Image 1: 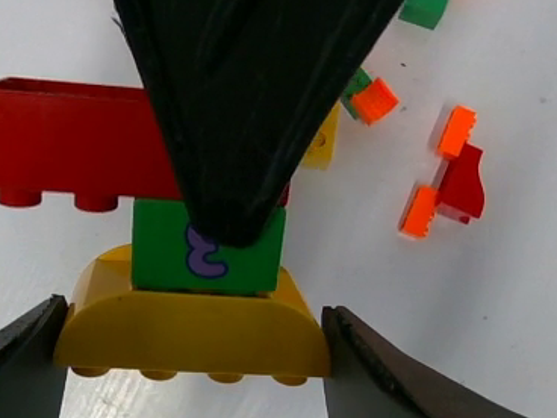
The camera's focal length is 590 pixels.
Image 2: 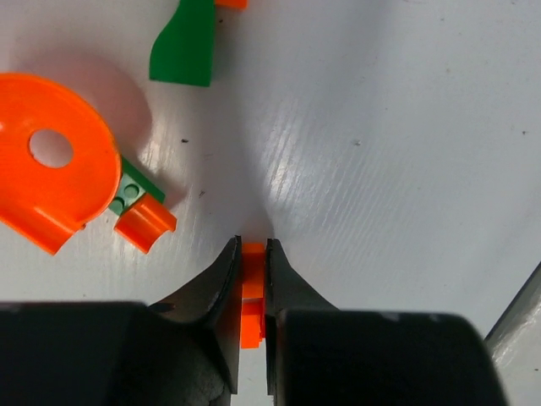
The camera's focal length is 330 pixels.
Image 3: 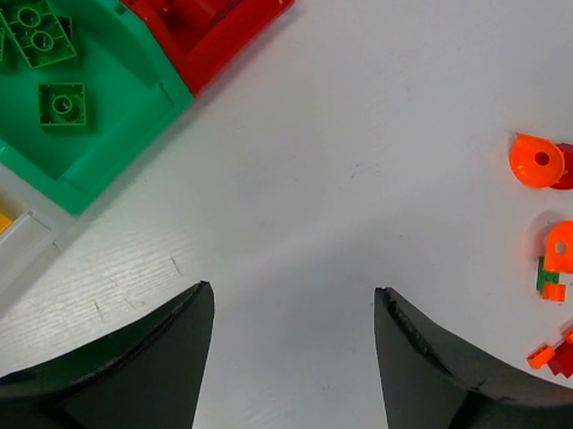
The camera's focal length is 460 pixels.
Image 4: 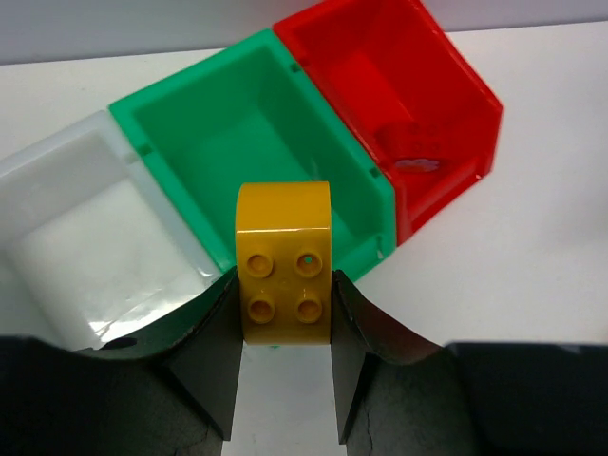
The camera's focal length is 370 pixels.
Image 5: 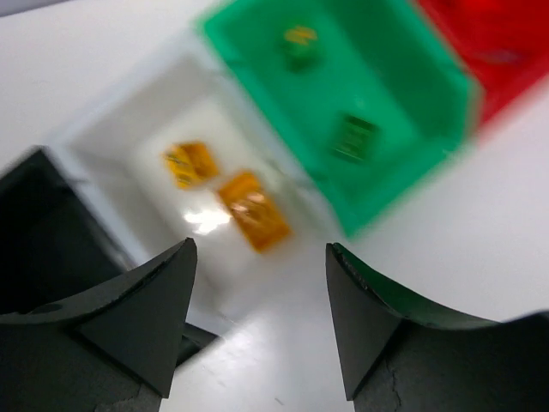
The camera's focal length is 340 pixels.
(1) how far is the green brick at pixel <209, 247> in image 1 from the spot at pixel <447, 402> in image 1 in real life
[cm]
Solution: 5.8cm
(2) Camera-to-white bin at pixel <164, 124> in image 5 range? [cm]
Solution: The depth is 28.6cm.
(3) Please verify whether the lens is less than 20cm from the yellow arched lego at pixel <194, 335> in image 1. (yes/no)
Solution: yes
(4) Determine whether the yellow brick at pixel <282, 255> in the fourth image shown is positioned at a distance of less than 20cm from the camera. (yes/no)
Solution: yes
